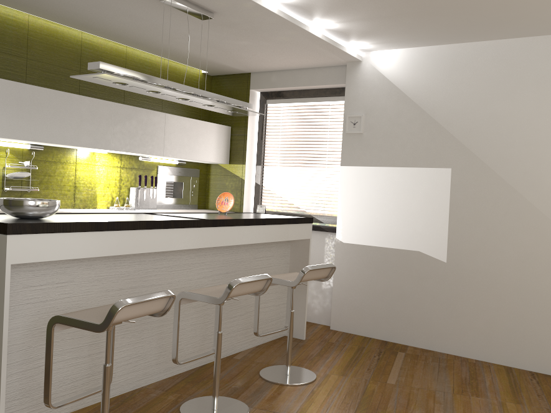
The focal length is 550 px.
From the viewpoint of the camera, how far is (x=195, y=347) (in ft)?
13.5

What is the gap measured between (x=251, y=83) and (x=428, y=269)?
9.36 feet

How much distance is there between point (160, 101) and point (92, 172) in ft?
3.81

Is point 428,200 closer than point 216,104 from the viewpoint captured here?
No

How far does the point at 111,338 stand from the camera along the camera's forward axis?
8.65ft

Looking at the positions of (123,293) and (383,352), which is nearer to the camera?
(123,293)

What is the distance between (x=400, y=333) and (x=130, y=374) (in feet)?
8.60

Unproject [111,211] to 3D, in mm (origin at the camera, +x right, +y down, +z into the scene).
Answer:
(-1499, 43, 5044)

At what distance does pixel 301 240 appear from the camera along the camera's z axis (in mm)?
5110

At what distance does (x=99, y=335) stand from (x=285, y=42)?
2.93m

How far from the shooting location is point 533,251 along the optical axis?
4.53 meters

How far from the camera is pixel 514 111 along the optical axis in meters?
4.61

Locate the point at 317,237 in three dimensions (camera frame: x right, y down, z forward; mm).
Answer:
(435, 322, 5756)

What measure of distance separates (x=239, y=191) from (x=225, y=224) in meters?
2.35

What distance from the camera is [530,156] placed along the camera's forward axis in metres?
4.54

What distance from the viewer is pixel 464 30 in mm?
4498

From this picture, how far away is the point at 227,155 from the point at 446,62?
261cm

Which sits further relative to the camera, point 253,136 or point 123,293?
point 253,136

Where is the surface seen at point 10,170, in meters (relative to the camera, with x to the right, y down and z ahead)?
(-2.16, -0.30, 4.52)

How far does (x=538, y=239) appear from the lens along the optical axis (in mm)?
4506

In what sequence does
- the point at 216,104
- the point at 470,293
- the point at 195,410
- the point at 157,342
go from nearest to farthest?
the point at 195,410 < the point at 157,342 < the point at 216,104 < the point at 470,293

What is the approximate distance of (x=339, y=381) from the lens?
4.01m

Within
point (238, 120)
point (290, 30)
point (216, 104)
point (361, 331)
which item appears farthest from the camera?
point (238, 120)
